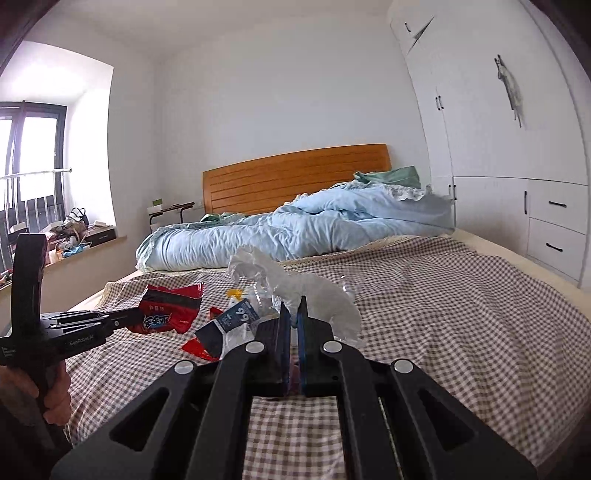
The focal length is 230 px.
Does the spot at <269, 84> sit beyond the 4 meters mark from the camera? Yes or no?
no
Where along the depth axis is the spot at <170, 79>, counting from the camera, in metres? Leave out the unit.
1.85
From the viewpoint of this shot, is the spot at <425, 363> under 0.1 meters away? Yes or no?
no
The spot at <465, 126> closer than 0.7 meters to the lens? Yes or no?
no
the depth at the spot at <184, 301>, in metres? Leave out the unit.
0.22
distance from camera to the spot at <209, 161>, in metres? Leave out the unit.
2.04
